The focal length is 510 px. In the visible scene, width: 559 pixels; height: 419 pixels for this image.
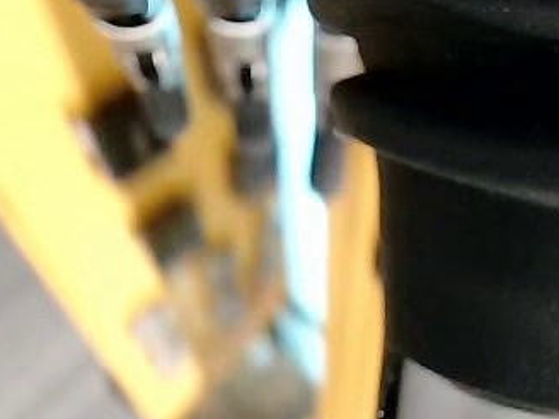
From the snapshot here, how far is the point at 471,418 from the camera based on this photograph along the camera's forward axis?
0.064m

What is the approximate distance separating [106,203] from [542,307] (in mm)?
734

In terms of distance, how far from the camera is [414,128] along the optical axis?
59mm

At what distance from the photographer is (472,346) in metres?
0.065

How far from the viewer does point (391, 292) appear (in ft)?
0.247

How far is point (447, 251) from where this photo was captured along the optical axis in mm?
66

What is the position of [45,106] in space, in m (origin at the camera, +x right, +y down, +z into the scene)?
(-0.270, -0.117, 0.598)

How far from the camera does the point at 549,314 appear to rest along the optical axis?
0.058 metres

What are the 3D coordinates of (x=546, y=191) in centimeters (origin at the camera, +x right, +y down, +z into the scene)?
(2.7, -0.2, 5.3)

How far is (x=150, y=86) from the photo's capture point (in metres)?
0.147

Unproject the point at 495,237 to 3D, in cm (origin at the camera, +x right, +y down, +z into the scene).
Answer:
(2.5, 0.3, 6.0)

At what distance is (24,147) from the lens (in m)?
0.601

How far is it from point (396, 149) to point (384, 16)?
0.015m

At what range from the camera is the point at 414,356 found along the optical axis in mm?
71

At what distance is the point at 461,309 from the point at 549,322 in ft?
0.035

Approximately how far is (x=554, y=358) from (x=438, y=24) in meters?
0.039
